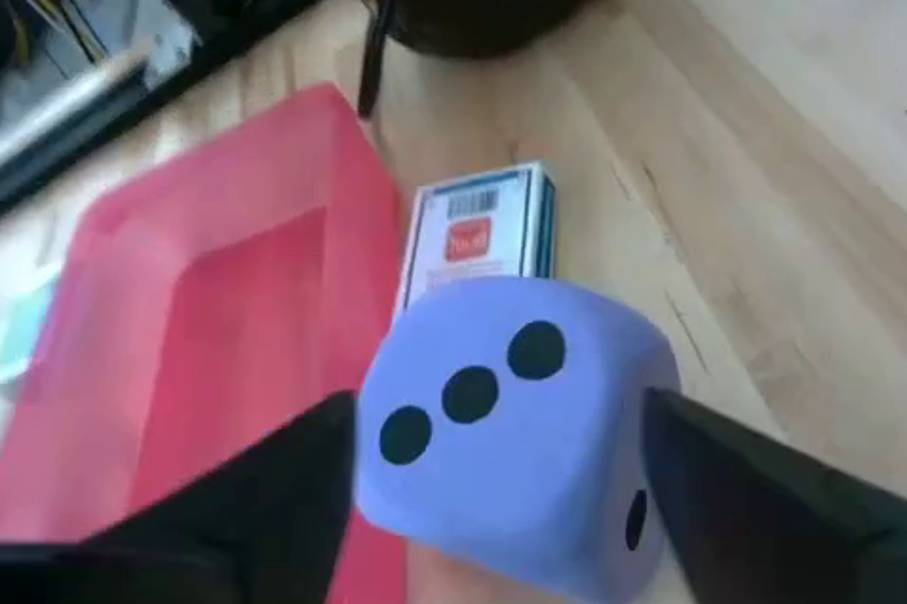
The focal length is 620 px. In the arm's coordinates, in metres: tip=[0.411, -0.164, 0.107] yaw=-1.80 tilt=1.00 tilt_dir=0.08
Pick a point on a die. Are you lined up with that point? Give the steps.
Die: at (508, 443)
Spot straight below the gripper: (574, 481)
Error right in the image ≈ -0.015 m
Error up in the image ≈ 0.011 m
Image right, in the arm's axes = (cos(yaw), sin(yaw)) = (cos(-1.80), sin(-1.80)) = (-0.227, -0.974)
Image up, in the arm's axes = (-sin(yaw), cos(yaw)) = (0.974, -0.227)
Move = error right * image right + error up * image up = -0.015 * (-0.227, -0.974) + 0.011 * (0.974, -0.227) = (0.014, 0.012) m
Target = tip + move = (0.411, -0.164) + (0.014, 0.012) = (0.425, -0.152) m
Distance to move = sqrt(0.014^2 + 0.012^2) = 0.018 m
Lined up (within 0.02 m)? 0.018 < 0.02, so yes
